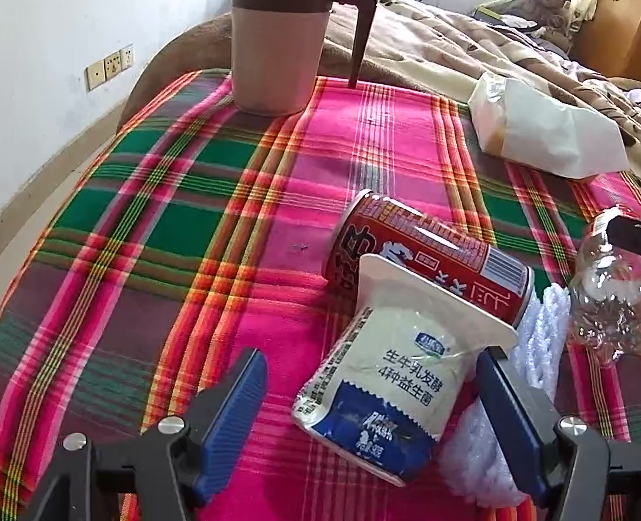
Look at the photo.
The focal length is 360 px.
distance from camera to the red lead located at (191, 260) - No red lead in view
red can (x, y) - (428, 253)
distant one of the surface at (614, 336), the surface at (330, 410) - The surface at (614, 336)
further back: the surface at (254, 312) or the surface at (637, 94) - The surface at (637, 94)
